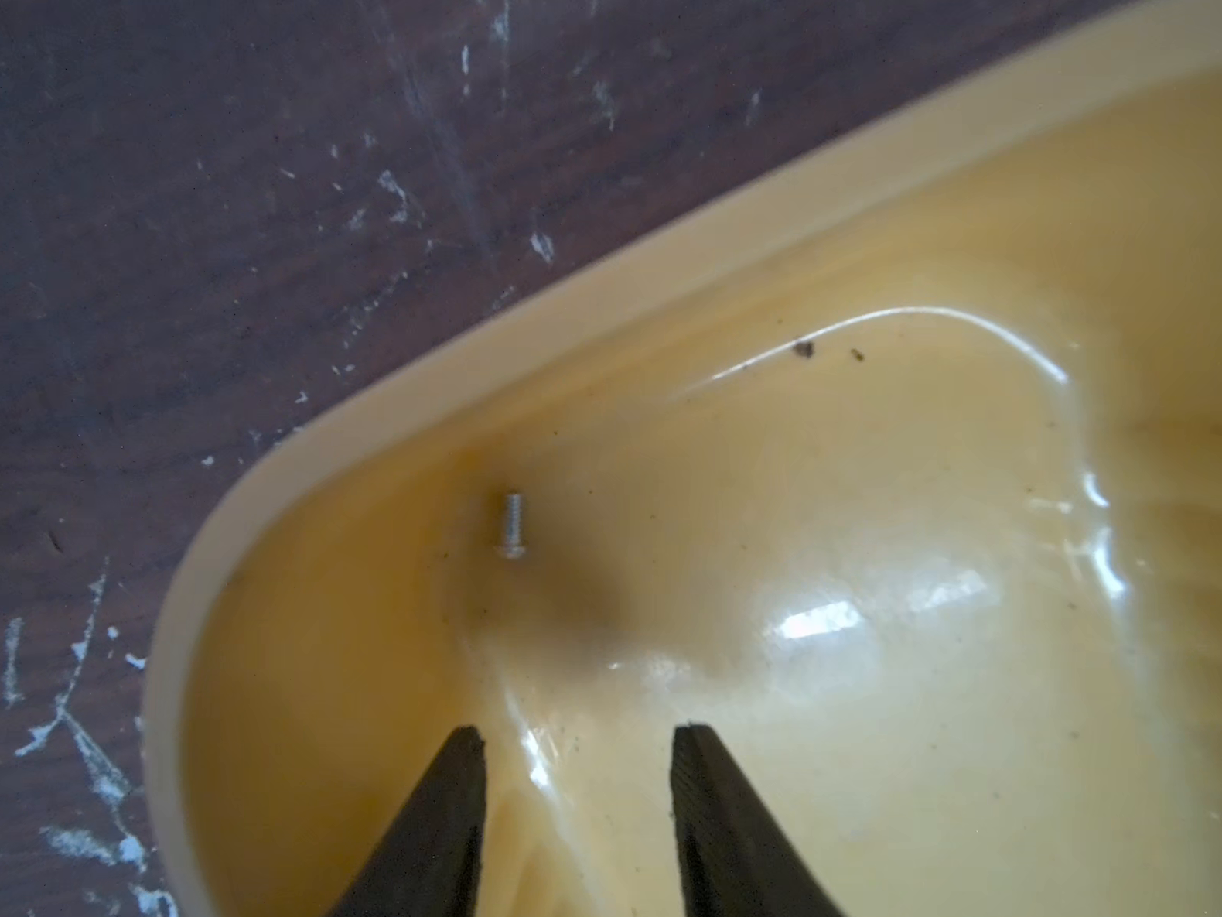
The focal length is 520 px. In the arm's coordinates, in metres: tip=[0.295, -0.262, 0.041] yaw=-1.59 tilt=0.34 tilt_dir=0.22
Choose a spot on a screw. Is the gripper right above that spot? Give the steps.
Screw: at (512, 549)
Spot straight below the gripper: (582, 668)
Offset right in the image ≈ -0.017 m
Offset up in the image ≈ 0.027 m
Image right, in the arm's axes = (cos(yaw), sin(yaw)) = (cos(-1.59), sin(-1.59)) = (-0.019, -1.000)
Image up, in the arm's axes = (-sin(yaw), cos(yaw)) = (1.000, -0.019)
Move = offset right * image right + offset up * image up = -0.017 * (-0.019, -1.000) + 0.027 * (1.000, -0.019) = (0.027, 0.016) m
Goal = tip + move = (0.295, -0.262) + (0.027, 0.016) = (0.322, -0.246) m
Distance to move = sqrt(0.027^2 + 0.016^2) = 0.031 m
Lined up (within 0.02 m)? 0.031 >= 0.02, so no
